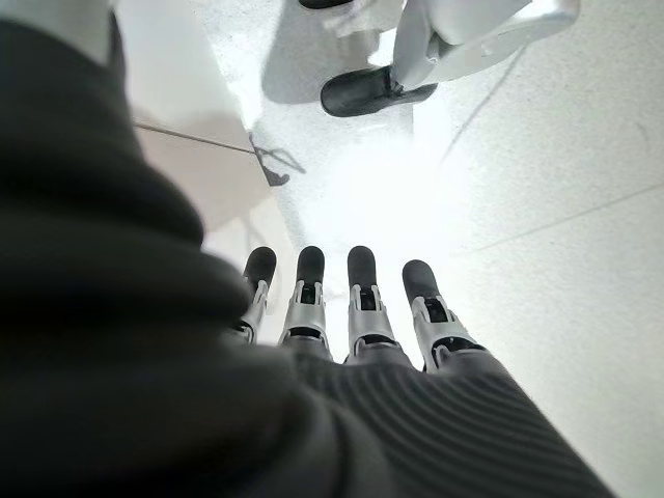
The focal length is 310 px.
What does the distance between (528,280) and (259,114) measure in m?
0.553

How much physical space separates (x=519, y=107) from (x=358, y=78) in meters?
0.261

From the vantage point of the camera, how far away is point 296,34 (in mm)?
483

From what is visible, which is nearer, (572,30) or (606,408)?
(572,30)

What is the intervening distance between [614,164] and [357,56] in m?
0.453

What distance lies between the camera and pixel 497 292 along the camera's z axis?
56.3 centimetres

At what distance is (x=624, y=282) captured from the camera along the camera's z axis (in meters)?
0.541

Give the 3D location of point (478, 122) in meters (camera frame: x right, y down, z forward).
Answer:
(0.278, -0.207, 0.496)

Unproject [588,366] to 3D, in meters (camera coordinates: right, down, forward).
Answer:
(0.542, 0.220, 0.584)

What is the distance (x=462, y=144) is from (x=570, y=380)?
503 millimetres

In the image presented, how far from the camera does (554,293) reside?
1.823 feet

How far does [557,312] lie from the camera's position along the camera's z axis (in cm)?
56.4

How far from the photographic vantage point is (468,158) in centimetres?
51.0

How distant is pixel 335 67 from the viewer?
49.1cm

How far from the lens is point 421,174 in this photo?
1.712 ft

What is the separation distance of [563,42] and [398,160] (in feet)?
0.959

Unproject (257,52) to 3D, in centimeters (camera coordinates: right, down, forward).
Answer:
(-7.6, -31.8, 49.3)

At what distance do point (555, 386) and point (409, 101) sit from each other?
23.87 inches

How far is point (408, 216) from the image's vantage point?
1.772 feet
